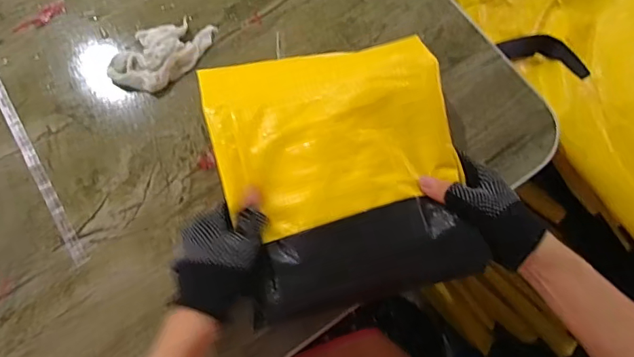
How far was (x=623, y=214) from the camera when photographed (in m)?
0.557

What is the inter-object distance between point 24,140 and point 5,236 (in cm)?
10.8

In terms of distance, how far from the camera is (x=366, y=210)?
424mm

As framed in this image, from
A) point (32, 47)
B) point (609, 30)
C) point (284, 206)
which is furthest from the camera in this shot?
point (609, 30)

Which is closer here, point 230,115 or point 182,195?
point 230,115

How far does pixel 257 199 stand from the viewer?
411 millimetres

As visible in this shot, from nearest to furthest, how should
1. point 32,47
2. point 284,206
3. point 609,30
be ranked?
1. point 284,206
2. point 32,47
3. point 609,30

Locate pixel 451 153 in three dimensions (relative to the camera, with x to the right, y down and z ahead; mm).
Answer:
(134, -25, 462)

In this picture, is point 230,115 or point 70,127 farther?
point 70,127

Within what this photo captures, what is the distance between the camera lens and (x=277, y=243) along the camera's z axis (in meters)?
0.415

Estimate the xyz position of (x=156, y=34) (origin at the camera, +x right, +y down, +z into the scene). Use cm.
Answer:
(-18.7, -16.8, 54.1)

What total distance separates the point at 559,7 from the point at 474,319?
530 millimetres

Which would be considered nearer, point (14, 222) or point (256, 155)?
point (256, 155)

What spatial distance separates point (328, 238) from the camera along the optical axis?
0.422m

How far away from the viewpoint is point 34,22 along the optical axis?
0.559 m

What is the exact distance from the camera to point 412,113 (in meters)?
0.449

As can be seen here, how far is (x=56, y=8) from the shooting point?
56.6 cm

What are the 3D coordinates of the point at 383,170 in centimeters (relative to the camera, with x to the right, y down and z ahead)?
(6.1, -0.8, 43.1)

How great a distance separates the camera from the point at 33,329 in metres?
0.465

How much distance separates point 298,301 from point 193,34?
13.23 inches

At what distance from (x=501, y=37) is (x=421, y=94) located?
0.898ft

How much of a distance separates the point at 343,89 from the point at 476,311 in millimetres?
546

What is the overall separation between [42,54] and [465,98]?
500mm
